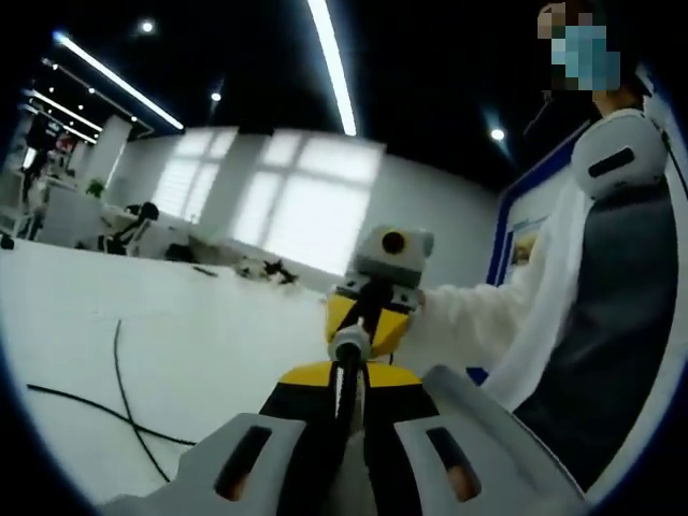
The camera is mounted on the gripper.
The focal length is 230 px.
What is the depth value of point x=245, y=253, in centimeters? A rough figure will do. ~258 centimeters
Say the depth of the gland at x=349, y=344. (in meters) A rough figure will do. ~0.12 meters
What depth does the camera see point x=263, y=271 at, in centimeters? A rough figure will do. ~175 centimeters
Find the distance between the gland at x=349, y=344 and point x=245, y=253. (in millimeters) ~2763 millimeters
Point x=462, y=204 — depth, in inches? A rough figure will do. ~97 inches
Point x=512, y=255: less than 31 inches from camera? nope
